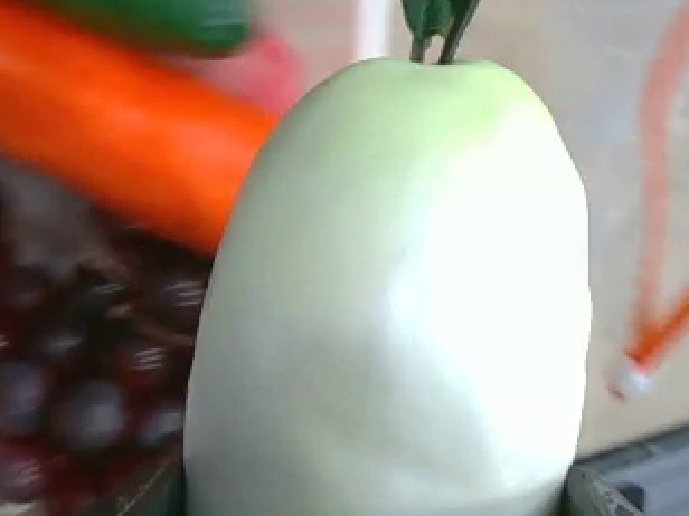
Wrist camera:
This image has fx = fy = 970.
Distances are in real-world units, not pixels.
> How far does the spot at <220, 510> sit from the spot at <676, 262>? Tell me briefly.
About 564 mm, straight-line.
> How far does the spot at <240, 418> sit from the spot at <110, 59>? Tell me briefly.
About 141 mm, straight-line.
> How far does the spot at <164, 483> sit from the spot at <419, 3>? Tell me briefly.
About 76 mm, straight-line.
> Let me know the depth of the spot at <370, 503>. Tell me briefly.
About 119 mm.
